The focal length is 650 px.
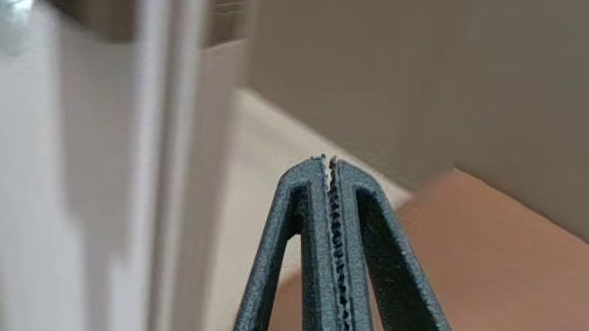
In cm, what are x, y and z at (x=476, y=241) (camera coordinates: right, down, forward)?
(21.4, 9.0, 77.1)

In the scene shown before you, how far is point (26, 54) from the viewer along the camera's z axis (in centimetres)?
41.1

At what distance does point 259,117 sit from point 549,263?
1.697 ft

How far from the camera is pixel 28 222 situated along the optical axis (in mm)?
502

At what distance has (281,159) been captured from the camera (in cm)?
101.4

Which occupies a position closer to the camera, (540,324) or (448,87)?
(540,324)

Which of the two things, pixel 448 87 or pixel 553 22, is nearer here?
pixel 553 22

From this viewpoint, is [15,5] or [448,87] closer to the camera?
[15,5]

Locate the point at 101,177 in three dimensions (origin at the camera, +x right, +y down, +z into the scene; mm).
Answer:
(-122, 7, 403)

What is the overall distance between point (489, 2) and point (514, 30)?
0.05m

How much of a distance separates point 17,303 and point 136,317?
0.21 meters

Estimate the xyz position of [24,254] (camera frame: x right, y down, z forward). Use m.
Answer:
(-0.230, 0.075, 0.533)

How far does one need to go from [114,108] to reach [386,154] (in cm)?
67.7

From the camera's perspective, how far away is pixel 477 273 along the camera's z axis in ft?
2.38

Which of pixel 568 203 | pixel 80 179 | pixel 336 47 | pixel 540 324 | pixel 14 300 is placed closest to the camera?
pixel 80 179

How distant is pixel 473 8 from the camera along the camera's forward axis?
832 millimetres

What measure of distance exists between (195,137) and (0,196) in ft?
0.81

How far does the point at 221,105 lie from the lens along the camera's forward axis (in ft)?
1.23

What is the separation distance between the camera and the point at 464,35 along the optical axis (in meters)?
0.85

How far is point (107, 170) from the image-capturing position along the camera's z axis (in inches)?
15.52

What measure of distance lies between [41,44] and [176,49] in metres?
0.11

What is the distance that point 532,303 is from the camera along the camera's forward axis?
70.4 cm

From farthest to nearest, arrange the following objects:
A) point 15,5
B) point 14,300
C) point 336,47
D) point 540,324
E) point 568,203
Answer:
point 336,47, point 568,203, point 540,324, point 14,300, point 15,5
